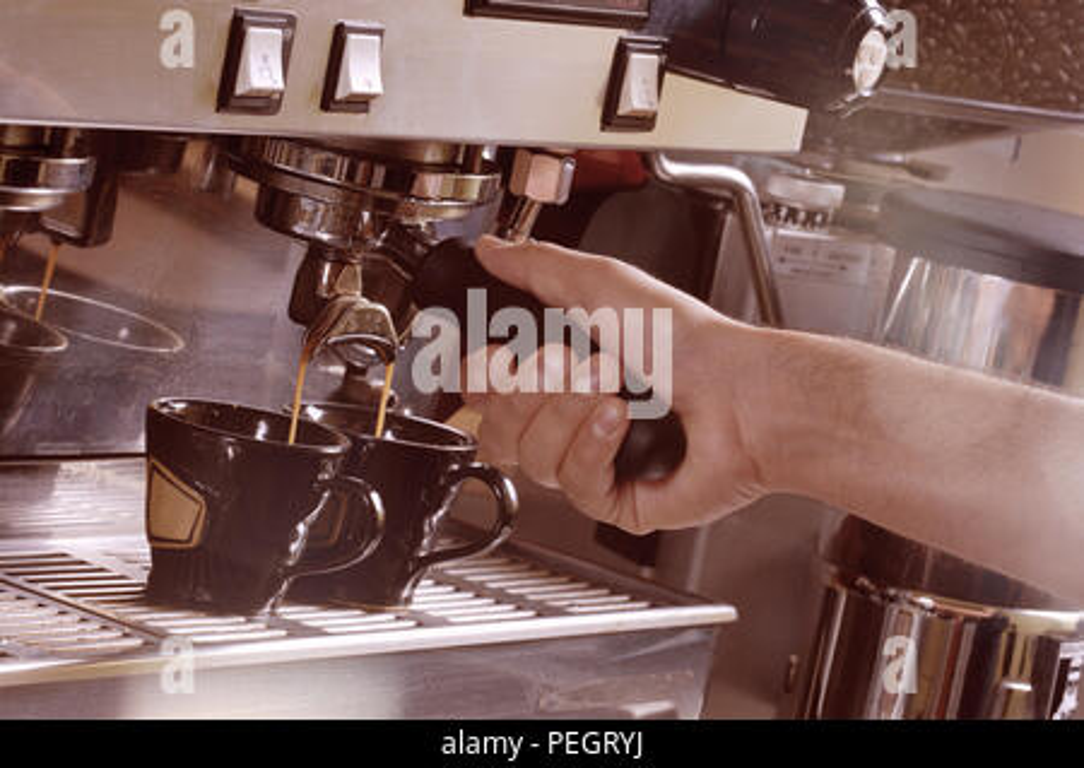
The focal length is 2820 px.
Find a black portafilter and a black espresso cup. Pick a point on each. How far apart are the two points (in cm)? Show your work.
Black portafilter: pixel (451, 294), depth ≈ 98.3 cm
Black espresso cup: pixel (244, 504), depth ≈ 97.8 cm
Offset in the image plane ≈ 10.2 cm
Depth offset = 98.3 - 97.8 = 0.5 cm
Distance = sqrt(offset in the image plane^2 + depth offset^2) = sqrt(10.2^2 + 0.5^2) = 10.2 cm
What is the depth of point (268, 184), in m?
0.95
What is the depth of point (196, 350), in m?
1.10
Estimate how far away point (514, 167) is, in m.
1.04
